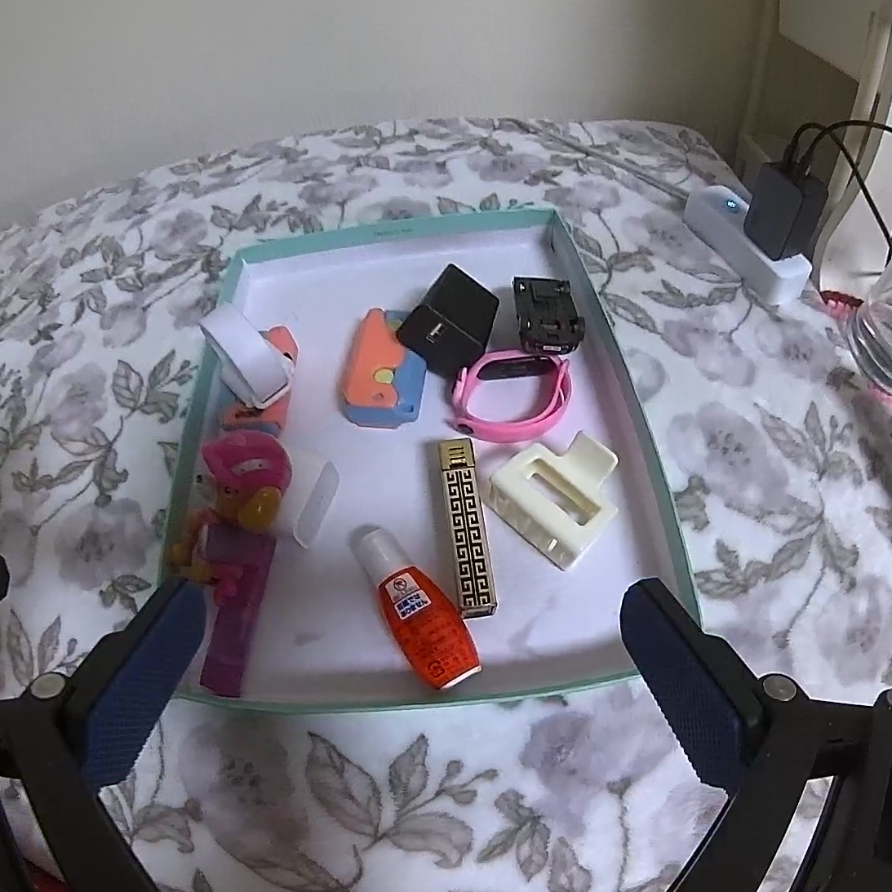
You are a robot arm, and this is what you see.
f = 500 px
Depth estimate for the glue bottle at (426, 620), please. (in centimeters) It's roughly 19.0 cm from the lens.
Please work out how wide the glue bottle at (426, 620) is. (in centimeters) It's about 2.7 cm across.
